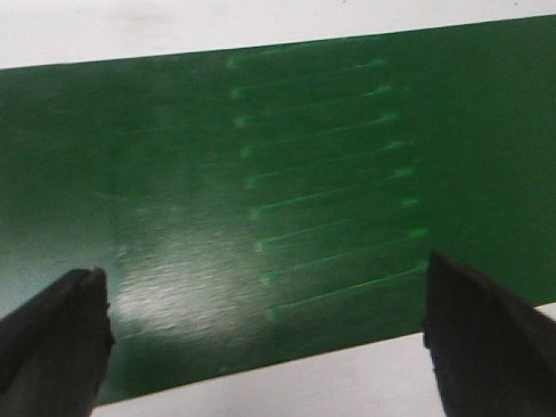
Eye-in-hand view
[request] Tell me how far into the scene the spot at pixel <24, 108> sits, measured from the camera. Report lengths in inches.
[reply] Somewhere near 9.6 in.
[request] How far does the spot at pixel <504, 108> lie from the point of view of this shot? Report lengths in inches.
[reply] It's about 11.1 in away.
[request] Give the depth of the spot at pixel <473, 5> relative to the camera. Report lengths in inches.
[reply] I'd say 15.1 in.
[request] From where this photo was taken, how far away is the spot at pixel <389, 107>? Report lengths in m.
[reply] Around 0.275 m.
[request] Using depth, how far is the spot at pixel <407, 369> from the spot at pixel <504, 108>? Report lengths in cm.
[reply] About 15.3 cm, straight-line.
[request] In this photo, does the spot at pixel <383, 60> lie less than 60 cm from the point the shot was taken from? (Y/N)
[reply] Y
